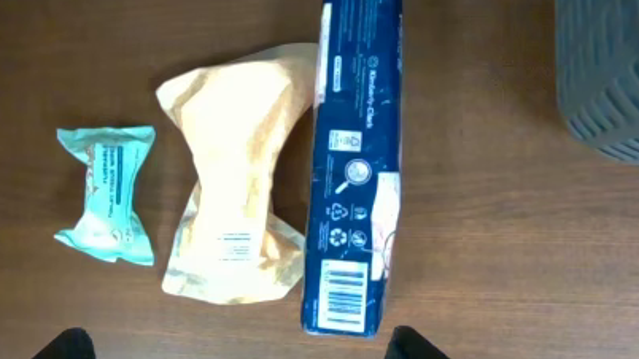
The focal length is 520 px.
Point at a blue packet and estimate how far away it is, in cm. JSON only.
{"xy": [108, 235], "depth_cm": 43.0}
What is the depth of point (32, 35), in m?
0.523
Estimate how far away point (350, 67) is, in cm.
36.3
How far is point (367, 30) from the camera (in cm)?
36.2
